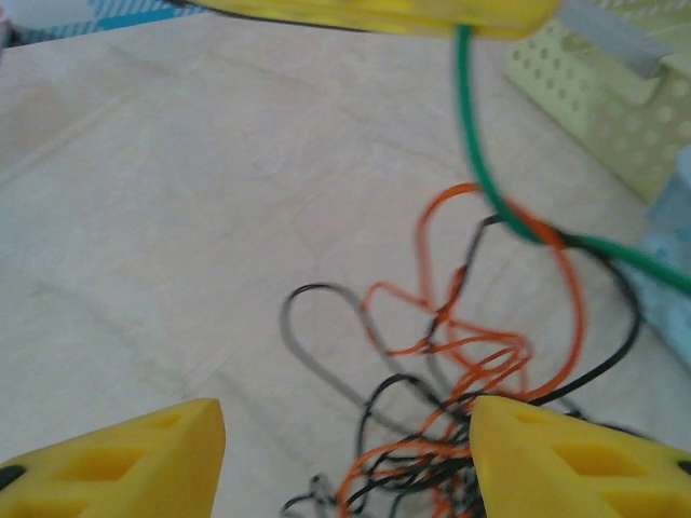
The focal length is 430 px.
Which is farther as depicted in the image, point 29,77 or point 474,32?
point 29,77

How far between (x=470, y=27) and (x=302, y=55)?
37.2 cm

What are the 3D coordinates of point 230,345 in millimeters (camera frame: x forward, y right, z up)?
(221, -57, -44)

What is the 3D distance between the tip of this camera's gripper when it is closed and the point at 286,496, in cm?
10.9

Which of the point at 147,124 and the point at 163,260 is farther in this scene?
the point at 147,124

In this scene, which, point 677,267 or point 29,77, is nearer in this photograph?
point 677,267

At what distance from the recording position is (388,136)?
316 millimetres

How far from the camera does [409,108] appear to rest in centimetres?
33.6

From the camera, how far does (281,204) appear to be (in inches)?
11.01

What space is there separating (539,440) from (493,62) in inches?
14.91

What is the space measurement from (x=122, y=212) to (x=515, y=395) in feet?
0.86

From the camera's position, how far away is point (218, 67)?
0.39 meters

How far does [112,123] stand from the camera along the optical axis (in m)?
0.34

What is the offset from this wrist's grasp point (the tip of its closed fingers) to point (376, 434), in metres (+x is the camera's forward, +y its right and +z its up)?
(0.098, 0.015, -0.043)

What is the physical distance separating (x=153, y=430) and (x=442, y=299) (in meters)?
0.18

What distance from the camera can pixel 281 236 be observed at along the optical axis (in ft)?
0.86

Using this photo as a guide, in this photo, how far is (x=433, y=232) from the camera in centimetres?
26.0

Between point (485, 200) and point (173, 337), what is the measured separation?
0.671ft

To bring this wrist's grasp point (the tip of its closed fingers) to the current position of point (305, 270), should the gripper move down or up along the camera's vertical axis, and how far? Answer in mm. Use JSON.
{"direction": "up", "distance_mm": 29}

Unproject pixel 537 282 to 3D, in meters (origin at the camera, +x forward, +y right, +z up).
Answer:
(0.235, 0.109, -0.012)

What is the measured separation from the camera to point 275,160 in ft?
1.00

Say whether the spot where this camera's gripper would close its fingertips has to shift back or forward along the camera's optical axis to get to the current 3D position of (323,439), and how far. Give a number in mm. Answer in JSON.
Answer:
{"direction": "forward", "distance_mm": 98}

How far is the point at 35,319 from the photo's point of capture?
235 millimetres

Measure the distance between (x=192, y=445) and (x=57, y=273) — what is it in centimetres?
22.9

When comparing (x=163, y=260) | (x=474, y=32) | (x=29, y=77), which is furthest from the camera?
(x=29, y=77)

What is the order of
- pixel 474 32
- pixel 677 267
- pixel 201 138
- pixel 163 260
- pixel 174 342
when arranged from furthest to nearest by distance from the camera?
pixel 201 138
pixel 163 260
pixel 174 342
pixel 677 267
pixel 474 32

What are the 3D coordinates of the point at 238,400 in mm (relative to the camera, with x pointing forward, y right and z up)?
(203, -49, -67)
